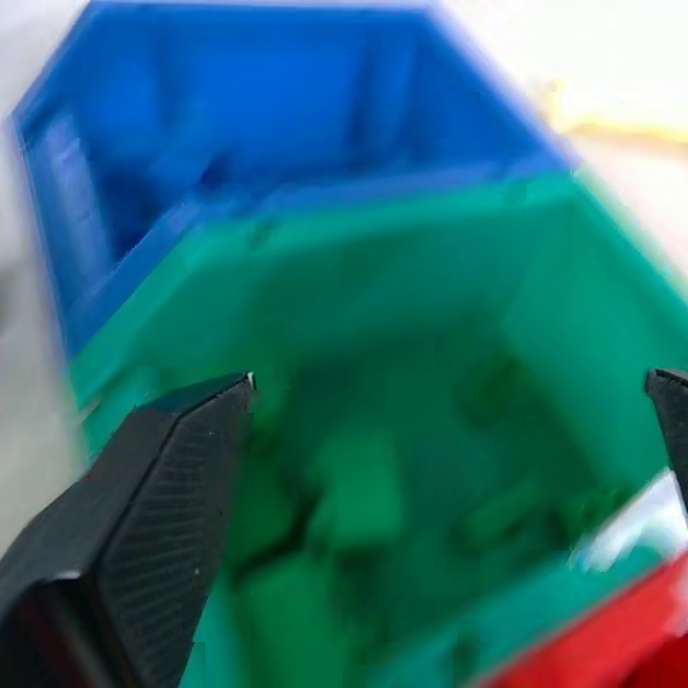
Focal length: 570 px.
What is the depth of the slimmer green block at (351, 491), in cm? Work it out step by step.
Real size ≈ 2.5 cm
Edge pixels: (318, 491), (402, 491)
Apparent size = 402 − 318 = 84 px
Distance = focal length × real size ÷ apparent size = 570 × 2.5 ÷ 84 = 17.0 cm
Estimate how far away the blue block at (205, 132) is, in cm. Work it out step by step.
Real size ≈ 18.2 cm
Edge pixels: (33, 199), (461, 35)
Apparent size = √((461 − 33)² + (199 − 35)²) = 458 px
Distance = focal length × real size ÷ apparent size = 570 × 18.2 ÷ 458 = 22.7 cm
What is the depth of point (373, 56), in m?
0.255
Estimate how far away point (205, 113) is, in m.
0.233
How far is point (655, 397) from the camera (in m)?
0.100
